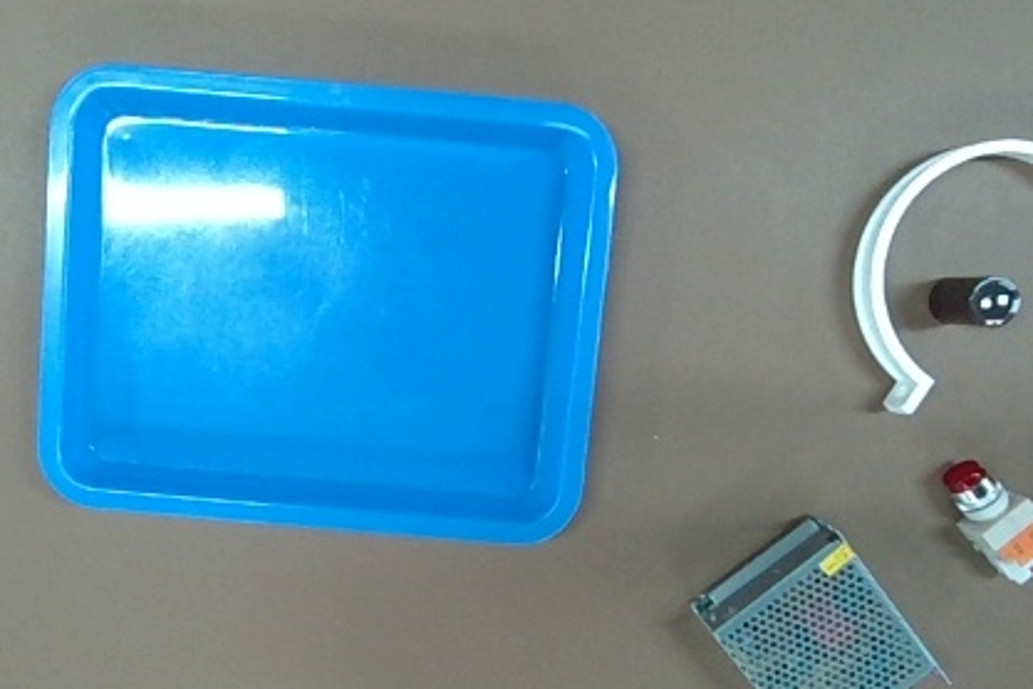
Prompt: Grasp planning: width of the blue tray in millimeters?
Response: 334 mm

